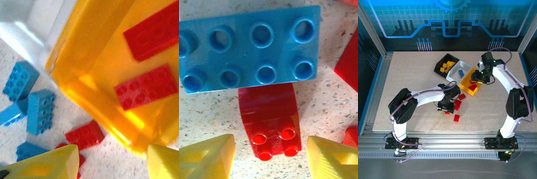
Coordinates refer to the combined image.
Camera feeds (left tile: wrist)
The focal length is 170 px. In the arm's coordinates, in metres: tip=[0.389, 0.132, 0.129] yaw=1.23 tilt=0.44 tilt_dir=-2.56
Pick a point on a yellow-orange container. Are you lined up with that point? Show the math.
Yellow-orange container: at (97, 52)
Where the gripper would land: (143, 106)
Offset right in the picture ~ -0.056 m
Offset up in the picture ~ 0.060 m
Picture right, in the arm's axes = (cos(yaw), sin(yaw)) = (cos(1.23), sin(1.23)) = (0.334, 0.942)
Picture up, in the arm's axes = (-sin(yaw), cos(yaw)) = (-0.942, 0.334)
Move = offset right * picture right + offset up * picture up = -0.056 * (0.334, 0.942) + 0.060 * (-0.942, 0.334) = (-0.075, -0.033) m
Target = tip + move = (0.389, 0.132) + (-0.075, -0.033) = (0.314, 0.099) m
Length of the move = sqrt((-0.075)**2 + (-0.033)**2) = 0.082 m
Lined up (within 0.02 m)? 0.082 >= 0.02, so no
